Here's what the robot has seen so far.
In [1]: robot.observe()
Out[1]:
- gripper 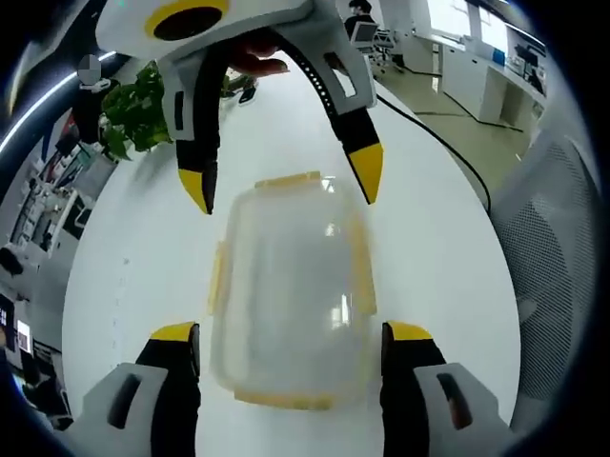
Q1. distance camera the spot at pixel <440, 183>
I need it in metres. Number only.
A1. 0.217

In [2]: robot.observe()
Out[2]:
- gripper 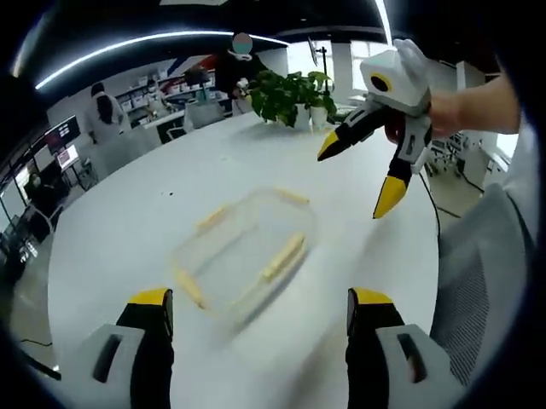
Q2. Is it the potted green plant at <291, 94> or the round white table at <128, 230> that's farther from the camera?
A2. potted green plant

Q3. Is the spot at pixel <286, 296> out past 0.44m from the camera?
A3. Nope.

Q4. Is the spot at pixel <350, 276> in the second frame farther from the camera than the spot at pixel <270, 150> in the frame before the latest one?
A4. Nope.

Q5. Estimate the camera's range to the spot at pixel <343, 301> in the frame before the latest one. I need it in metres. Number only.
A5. 0.184

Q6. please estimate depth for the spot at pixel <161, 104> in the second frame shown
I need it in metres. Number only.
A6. 3.620

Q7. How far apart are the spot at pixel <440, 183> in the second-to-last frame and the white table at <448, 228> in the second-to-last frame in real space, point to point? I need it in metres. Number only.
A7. 0.071

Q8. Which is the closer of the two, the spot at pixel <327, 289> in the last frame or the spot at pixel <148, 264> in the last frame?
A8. spot at pixel <327, 289> in the last frame

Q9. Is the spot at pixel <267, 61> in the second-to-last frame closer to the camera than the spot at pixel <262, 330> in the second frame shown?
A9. Yep.

